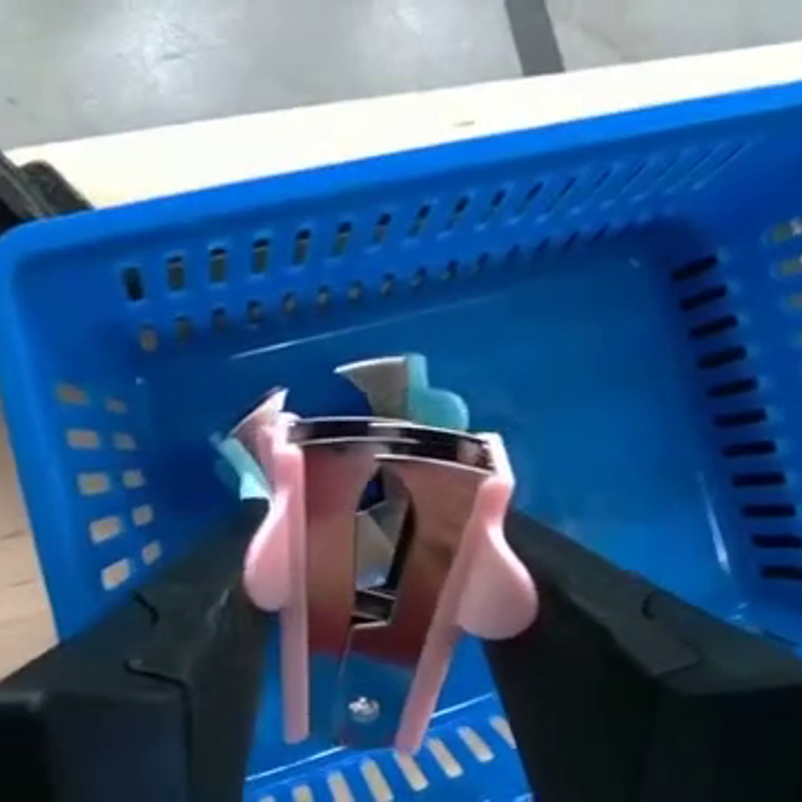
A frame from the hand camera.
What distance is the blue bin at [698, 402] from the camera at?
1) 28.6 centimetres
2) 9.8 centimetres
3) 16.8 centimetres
3) 16.8 centimetres
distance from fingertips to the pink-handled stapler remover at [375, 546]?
0.7 centimetres.
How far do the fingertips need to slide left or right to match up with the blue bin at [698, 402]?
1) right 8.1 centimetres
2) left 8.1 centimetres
1) right 8.1 centimetres
